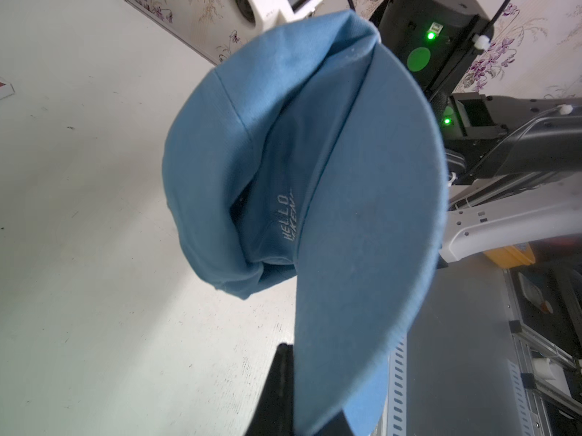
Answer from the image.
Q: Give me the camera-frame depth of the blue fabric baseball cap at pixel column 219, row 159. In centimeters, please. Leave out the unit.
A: 11.1
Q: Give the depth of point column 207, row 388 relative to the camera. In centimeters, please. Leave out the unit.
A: 29.6
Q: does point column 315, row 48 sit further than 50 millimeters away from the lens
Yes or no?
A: Yes
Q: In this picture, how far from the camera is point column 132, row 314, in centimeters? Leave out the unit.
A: 29.4
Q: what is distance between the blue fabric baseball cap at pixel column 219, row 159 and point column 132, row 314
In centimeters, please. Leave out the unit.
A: 27.1
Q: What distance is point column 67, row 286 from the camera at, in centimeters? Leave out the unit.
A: 28.0
